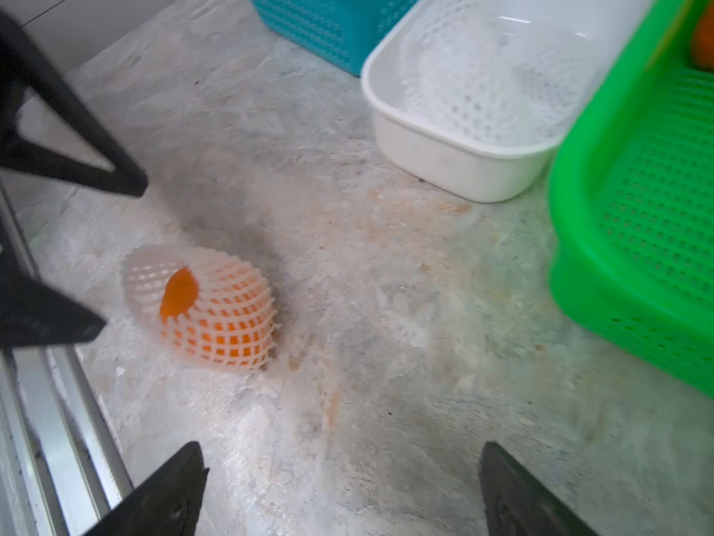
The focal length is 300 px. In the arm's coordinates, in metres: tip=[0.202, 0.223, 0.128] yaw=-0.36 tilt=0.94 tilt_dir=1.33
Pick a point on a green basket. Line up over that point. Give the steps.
Green basket: pixel (663, 186)
Going straight down, the gripper lands at: (364, 453)
Gap right in the picture ≈ 0.235 m
Gap up in the picture ≈ 0.173 m
Picture right, in the arm's axes = (cos(yaw), sin(yaw)) = (cos(-0.36), sin(-0.36)) = (0.936, -0.352)
Picture up, in the arm's axes = (-sin(yaw), cos(yaw)) = (0.352, 0.936)
Move = gap right × picture right + gap up × picture up = 0.235 × (0.936, -0.352) + 0.173 × (0.352, 0.936) = (0.281, 0.079) m
Goal = tip + move = (0.202, 0.223) + (0.281, 0.079) = (0.483, 0.302) m
Distance to move = √(0.281² + 0.079²) = 0.292 m
Lined up before moving (within 0.02 m)? 0.292 ≥ 0.02, so no
